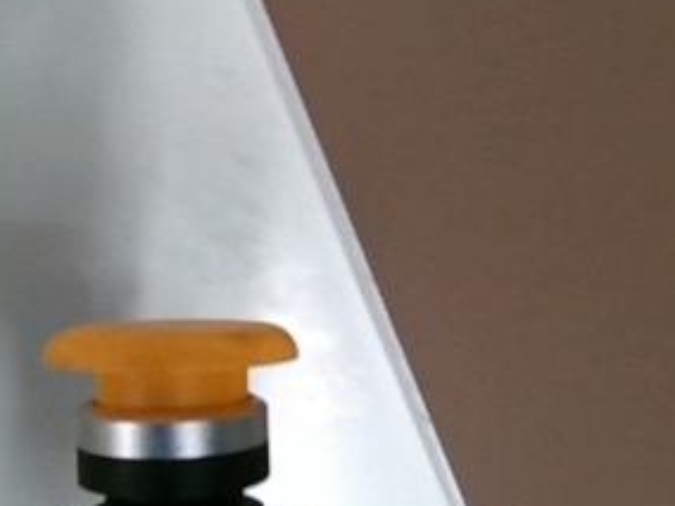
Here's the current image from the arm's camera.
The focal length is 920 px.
From where the picture was taken, pixel <616, 226> is about 48.7 centimeters away.
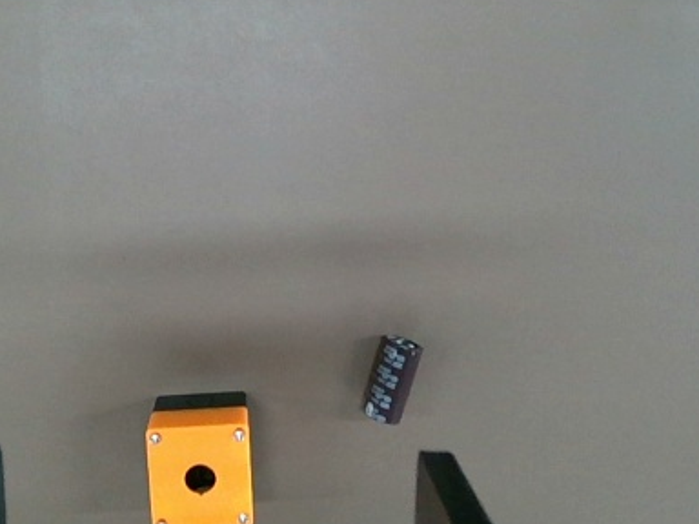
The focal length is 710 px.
From where the picture was taken, pixel <277, 144> is about 51.9 centimeters away.
